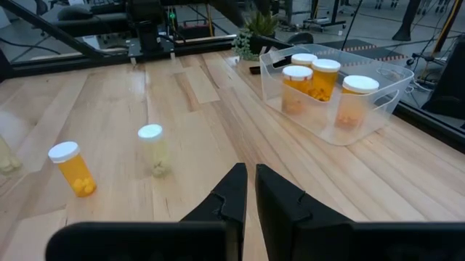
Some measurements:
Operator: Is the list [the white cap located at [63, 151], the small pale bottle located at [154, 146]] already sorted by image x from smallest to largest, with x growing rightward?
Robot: yes
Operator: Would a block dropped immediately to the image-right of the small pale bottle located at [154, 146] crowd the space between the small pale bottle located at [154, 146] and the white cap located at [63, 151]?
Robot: no
